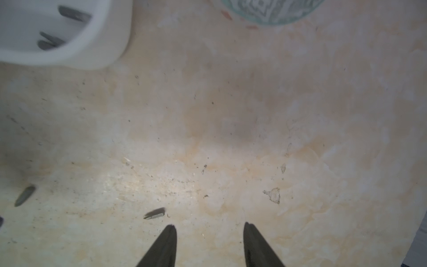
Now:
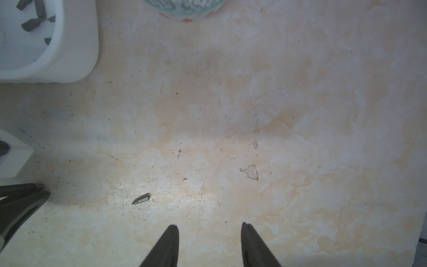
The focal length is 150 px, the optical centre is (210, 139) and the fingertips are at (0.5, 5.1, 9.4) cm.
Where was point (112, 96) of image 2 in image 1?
[136, 94]
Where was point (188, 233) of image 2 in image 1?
[200, 251]
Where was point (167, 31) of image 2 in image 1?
[213, 30]
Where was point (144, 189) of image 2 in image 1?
[159, 203]
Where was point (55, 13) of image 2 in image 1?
out of view
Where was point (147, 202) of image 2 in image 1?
[161, 217]
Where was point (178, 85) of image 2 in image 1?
[216, 93]
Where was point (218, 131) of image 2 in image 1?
[249, 149]
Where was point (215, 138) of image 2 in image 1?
[245, 157]
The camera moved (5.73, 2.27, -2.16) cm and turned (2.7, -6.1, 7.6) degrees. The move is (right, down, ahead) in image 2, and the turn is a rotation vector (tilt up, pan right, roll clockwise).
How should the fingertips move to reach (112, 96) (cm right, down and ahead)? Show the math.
In image 1: (136, 94)
Lens distortion: small
With the camera's turn undone = (136, 94) rotated by (-2.7, 6.1, -7.6) degrees = (151, 112)
Disparity in x = 151 - 112 = 39 px
Pixels from centre = 151 - 210 = -59 px
Depth = (focal length * move right - pixels from centre * move ahead) / disparity = (150 * 5.73 - (-59) * (-2.16)) / 39 = (859.5 - 127.44) / 39 = 732.06 / 39 = 18.8 cm
Right of the camera: about -12.4 cm
Down from the camera: about -5.0 cm
From the fingertips = (right, down, depth) - fingertips = (-12.4, -5.0, 18.8) - (0.5, 5.1, 9.4) = (-12.9, -10.1, 9.4) cm
Would the fingertips close on that exact spot? no
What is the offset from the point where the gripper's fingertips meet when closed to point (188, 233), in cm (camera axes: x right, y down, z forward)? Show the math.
In image 1: (200, 251)
Lens distortion: small
With the camera's turn undone = (200, 251) rotated by (-2.7, 6.1, -7.6) degrees = (232, 262)
Disparity in x = 232 - 188 = 44 px
Pixels from centre = 232 - 210 = 22 px
Depth = (focal length * move right - pixels from centre * move ahead) / disparity = (150 * 5.73 - 22 * (-2.16)) / 44 = (859.5 - (-47.52)) / 44 = 907.02 / 44 = 20.6 cm
Right of the camera: about -3.0 cm
Down from the camera: about 12.0 cm
From the fingertips = (right, down, depth) - fingertips = (-3.0, 12.0, 20.6) - (0.5, 5.1, 9.4) = (-3.5, 6.9, 11.2) cm
Would the fingertips close on that exact spot? no
